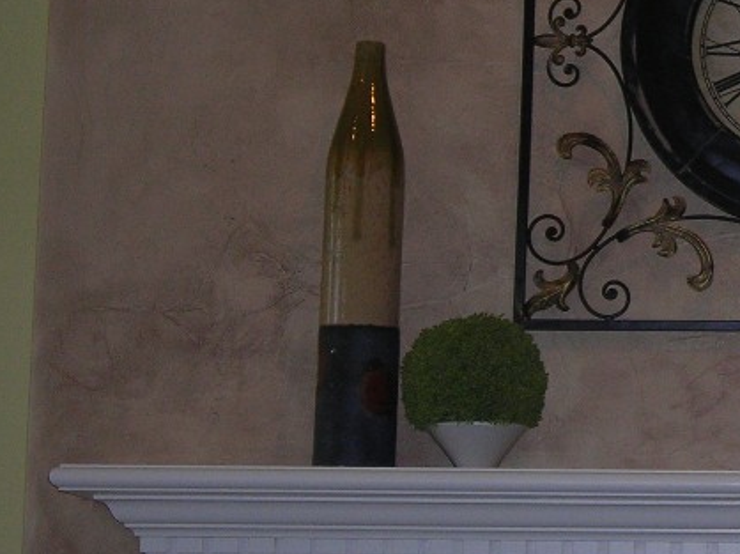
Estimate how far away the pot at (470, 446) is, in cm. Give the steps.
Opposite edges: (427, 432), (526, 432)
Physical size ≈ 11.8 cm
Size in the image = 526 - 427 = 99 px
Focal length ≈ 3410 px
Distance from the camera = focal length * physical size / size in the image = 3410 * 11.8 / 99 = 406.4 cm
